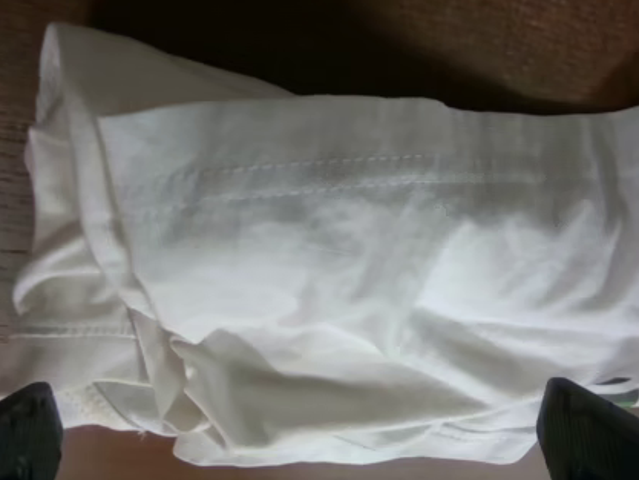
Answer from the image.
- point [564, 401] distance from viewpoint (meters): 0.09
- point [34, 387] z distance from camera (meters): 0.09
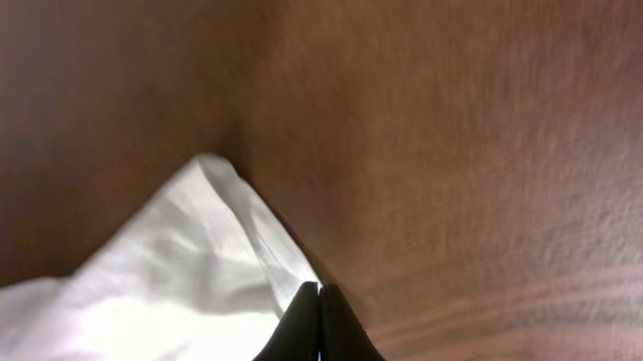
- point [327, 339] distance from viewpoint (meters): 0.06
- point [249, 237] z distance from camera (meters): 0.15
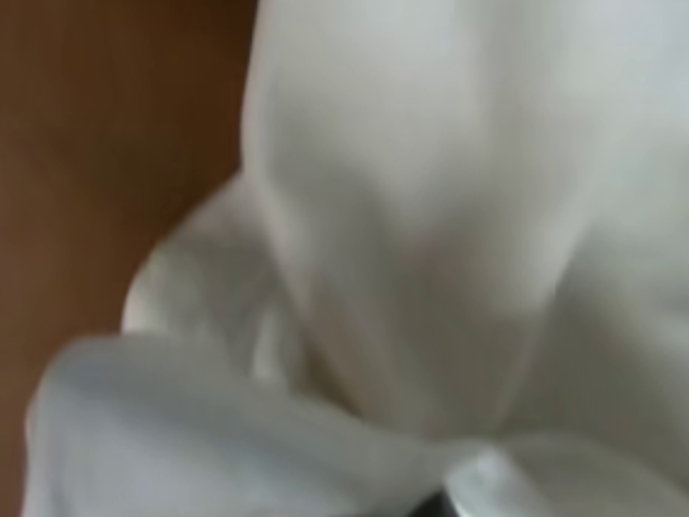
- point [272, 137] distance from viewpoint (meters): 0.19
- point [272, 350] z distance from camera (meters): 0.19
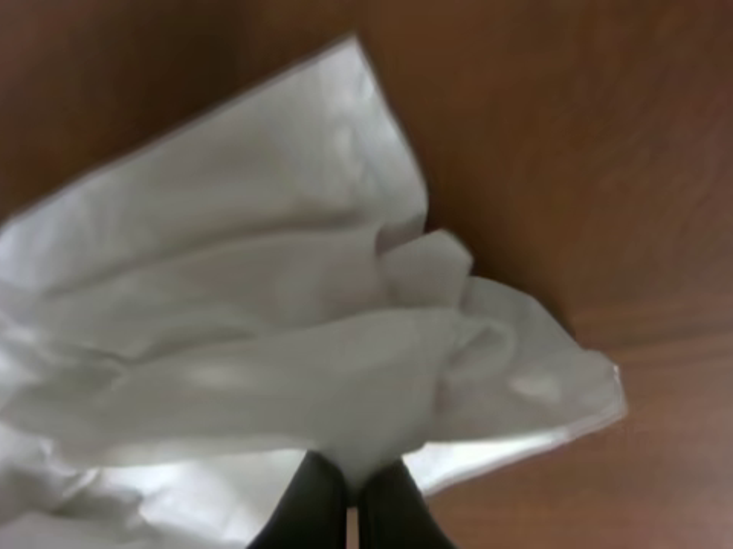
- point [489, 43] distance from viewpoint (meters): 0.22
- point [686, 403] z distance from camera (meters): 0.21
